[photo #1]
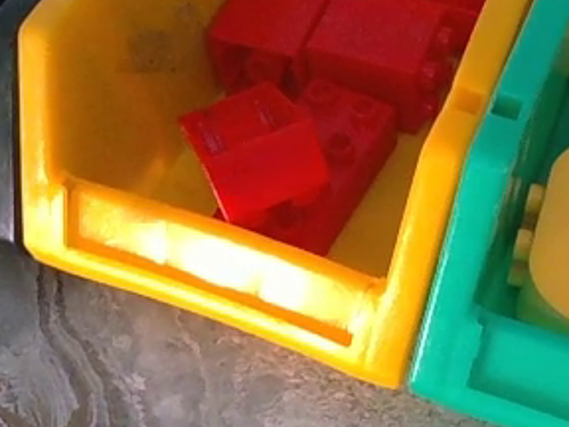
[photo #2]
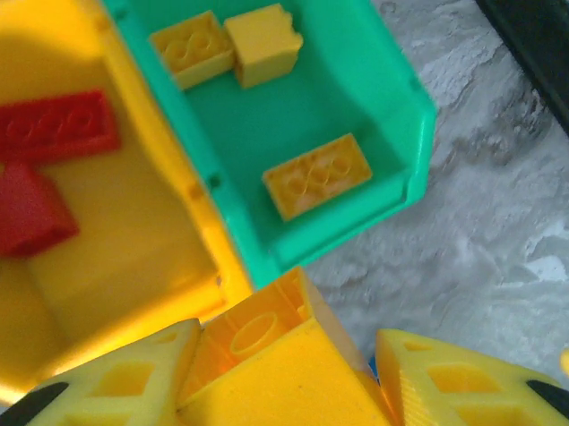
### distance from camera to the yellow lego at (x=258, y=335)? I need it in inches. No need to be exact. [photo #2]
3 inches

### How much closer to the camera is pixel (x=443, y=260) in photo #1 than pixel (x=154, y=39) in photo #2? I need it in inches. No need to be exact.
1 inch

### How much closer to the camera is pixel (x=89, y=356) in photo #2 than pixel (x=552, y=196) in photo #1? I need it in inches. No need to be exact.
2 inches

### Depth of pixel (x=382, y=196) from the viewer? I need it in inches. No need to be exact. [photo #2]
8 inches

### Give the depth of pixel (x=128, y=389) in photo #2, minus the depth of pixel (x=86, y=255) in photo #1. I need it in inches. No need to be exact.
-6 inches

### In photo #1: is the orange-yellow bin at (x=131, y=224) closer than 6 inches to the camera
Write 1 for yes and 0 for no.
0

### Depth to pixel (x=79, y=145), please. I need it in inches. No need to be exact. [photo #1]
9 inches

